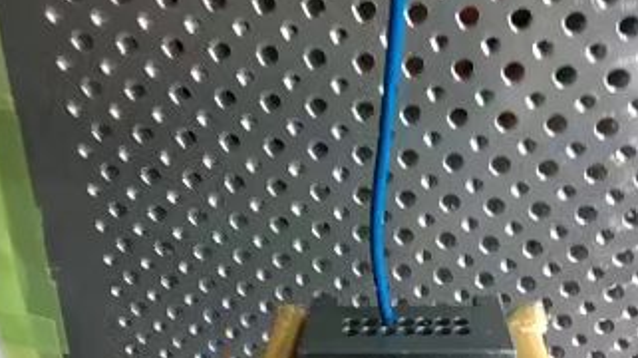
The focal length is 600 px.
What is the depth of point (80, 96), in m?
0.264
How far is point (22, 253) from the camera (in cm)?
31.2
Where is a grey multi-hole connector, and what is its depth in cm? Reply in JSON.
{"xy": [446, 351], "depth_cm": 11.3}
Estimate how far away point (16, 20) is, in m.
0.251
